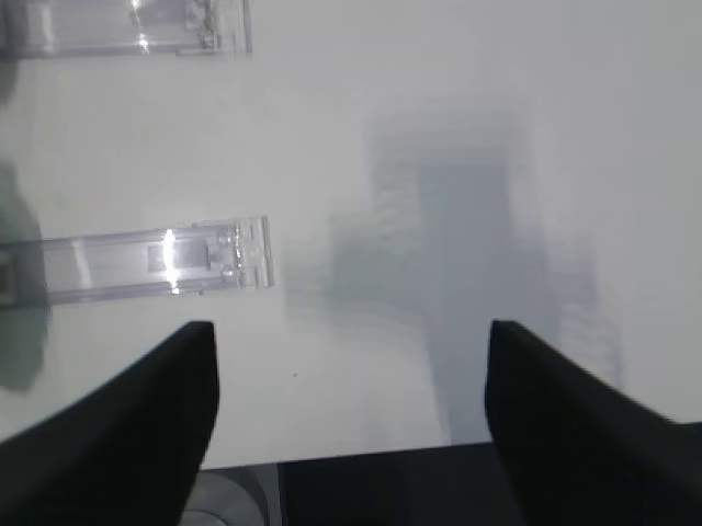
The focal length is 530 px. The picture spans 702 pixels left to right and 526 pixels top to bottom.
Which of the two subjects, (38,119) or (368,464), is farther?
(368,464)

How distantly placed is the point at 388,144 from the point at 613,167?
12.4cm

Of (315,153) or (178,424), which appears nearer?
(178,424)

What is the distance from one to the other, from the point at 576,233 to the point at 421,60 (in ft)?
0.413

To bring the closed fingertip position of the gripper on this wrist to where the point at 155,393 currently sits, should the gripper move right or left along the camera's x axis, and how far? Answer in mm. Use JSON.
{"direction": "left", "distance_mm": 32}

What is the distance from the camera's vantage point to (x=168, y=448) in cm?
9.3

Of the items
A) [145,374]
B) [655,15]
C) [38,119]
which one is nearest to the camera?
[145,374]

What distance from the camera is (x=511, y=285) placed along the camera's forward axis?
0.294m

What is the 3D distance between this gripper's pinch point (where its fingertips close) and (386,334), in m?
0.170

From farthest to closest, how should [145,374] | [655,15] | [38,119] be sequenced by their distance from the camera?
[655,15]
[38,119]
[145,374]

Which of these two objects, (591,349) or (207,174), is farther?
(591,349)

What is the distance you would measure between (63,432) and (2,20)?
267mm

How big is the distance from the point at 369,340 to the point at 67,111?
0.193 m

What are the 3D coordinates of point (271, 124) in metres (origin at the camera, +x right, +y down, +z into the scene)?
(-0.043, -0.063, 0.277)

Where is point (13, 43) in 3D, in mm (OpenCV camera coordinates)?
(-167, -99, 264)

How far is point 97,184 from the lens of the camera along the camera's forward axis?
0.272 metres

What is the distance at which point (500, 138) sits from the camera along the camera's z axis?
0.944ft

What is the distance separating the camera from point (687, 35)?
29.2cm

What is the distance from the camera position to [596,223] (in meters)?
0.295

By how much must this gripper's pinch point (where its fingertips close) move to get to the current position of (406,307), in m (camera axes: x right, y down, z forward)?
(0.029, 0.008, 0.167)

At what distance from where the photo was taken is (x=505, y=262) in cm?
29.3

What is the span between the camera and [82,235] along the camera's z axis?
273 mm

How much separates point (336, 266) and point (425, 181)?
0.066 m

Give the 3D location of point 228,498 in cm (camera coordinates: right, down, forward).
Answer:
(-6.8, 13.8, 29.5)

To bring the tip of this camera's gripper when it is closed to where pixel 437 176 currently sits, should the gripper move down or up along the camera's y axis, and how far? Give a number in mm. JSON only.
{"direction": "up", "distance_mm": 62}

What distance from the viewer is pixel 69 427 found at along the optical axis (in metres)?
0.075

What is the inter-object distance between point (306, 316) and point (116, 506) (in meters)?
0.213
